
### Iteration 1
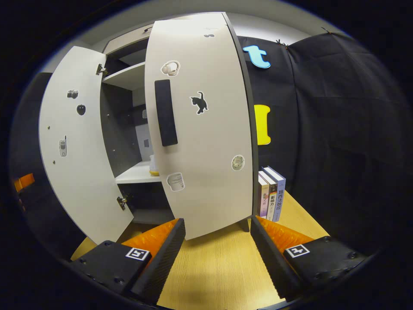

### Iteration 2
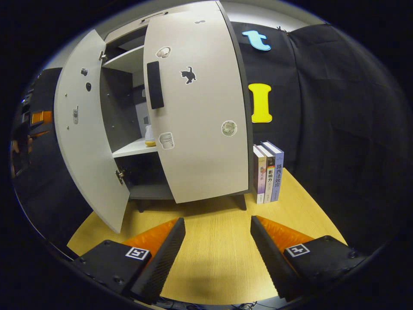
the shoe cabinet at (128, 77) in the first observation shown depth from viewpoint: 0.40m
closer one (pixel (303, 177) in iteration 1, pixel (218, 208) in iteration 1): pixel (218, 208) in iteration 1
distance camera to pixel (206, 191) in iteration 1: 0.34m
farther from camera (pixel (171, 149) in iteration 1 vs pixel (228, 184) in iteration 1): pixel (228, 184) in iteration 1
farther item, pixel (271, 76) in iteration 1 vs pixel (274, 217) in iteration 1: pixel (271, 76) in iteration 1
